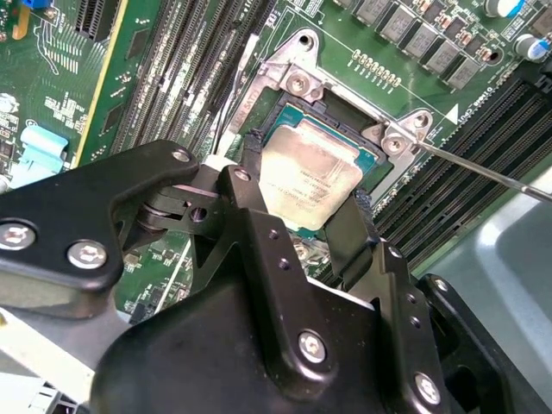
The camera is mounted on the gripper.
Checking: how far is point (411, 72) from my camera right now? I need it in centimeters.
About 12.7 cm.
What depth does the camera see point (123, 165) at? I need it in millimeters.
About 89 mm.
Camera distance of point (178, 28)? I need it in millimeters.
About 120 mm.
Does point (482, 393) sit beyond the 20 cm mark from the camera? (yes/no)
No.
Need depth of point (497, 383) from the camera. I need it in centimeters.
About 8.4 cm.
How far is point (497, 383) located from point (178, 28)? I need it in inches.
About 5.6 in.
